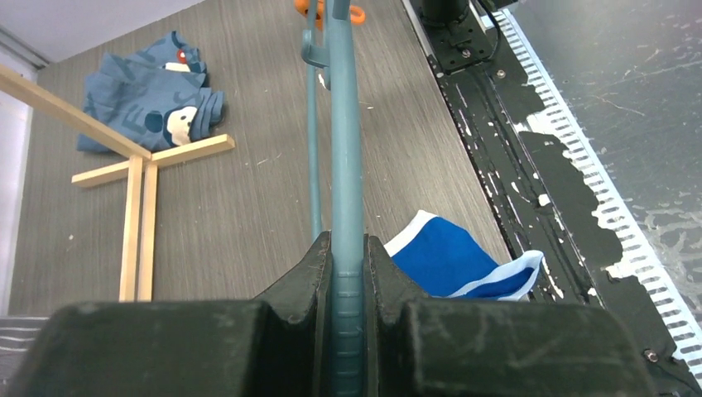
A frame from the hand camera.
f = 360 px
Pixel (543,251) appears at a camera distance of 388 millimeters.
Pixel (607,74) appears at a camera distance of 434 millimeters.
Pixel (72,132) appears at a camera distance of 631 millimeters.
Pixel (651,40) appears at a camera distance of 434 millimeters.
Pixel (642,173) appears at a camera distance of 387 millimeters.
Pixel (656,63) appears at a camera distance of 423 millimeters.
